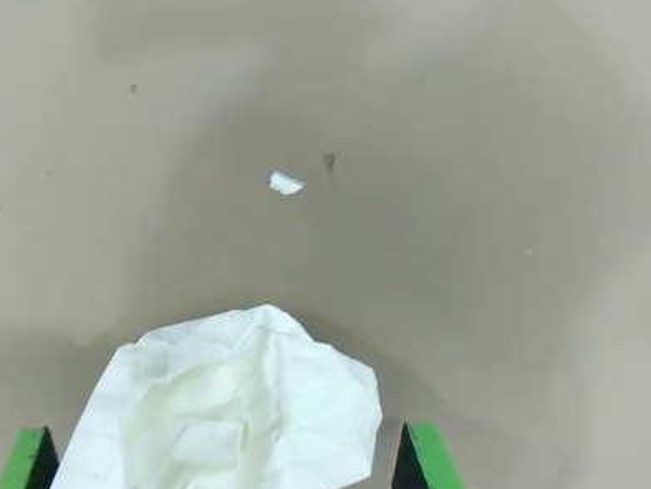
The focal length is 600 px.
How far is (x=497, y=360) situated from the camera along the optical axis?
0.479 ft

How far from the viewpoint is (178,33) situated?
0.368 feet

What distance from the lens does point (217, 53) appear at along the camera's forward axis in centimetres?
11.4

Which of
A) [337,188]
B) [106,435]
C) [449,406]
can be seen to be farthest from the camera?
[449,406]

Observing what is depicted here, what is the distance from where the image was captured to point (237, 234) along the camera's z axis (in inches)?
5.12

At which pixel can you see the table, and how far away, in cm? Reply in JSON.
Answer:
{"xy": [545, 85], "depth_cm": 11.9}

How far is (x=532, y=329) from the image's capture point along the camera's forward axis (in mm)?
142

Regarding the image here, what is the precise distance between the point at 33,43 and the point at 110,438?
0.267ft

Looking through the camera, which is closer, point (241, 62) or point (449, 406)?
point (241, 62)

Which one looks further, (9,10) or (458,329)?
(458,329)

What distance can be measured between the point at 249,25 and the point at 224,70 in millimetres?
10

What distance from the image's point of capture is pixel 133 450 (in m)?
0.107

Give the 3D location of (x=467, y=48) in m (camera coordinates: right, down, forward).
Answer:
(0.029, -0.040, 0.116)

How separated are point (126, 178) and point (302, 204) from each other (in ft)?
0.124

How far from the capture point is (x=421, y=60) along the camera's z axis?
116mm

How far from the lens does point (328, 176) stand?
125mm

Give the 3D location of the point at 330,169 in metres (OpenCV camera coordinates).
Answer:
(0.001, -0.016, 0.125)

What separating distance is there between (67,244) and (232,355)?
0.154 ft
